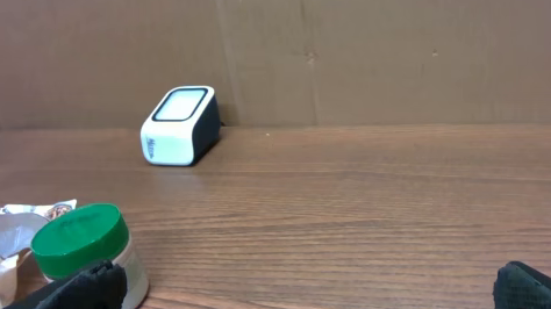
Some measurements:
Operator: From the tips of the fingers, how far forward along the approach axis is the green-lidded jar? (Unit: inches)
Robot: 6.4
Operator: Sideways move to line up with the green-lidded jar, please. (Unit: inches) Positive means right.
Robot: -7.3
